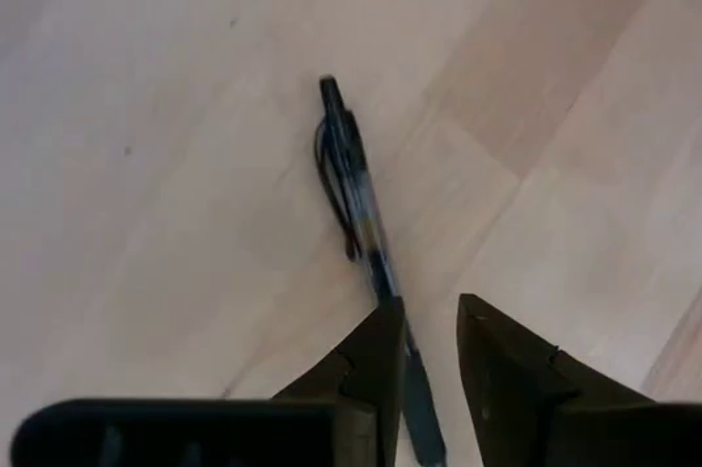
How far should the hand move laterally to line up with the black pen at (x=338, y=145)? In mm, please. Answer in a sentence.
The TCP must translate sideways to align with the black pen at (x=338, y=145), by 23 mm left.
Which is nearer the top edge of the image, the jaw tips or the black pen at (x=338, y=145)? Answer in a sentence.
The black pen at (x=338, y=145) is nearer the top of the image than the jaw tips.
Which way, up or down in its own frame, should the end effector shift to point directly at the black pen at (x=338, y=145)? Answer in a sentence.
For pointing at the black pen at (x=338, y=145), the required vertical shift in the gripper's frame is up.
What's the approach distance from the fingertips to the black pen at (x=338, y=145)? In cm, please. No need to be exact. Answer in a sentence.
Along the tool axis, the black pen at (x=338, y=145) sits beyond the tool tip by 3 cm.
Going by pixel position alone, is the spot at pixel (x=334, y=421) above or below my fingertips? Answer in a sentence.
The spot at pixel (x=334, y=421) appears below the fingertips in the shot.
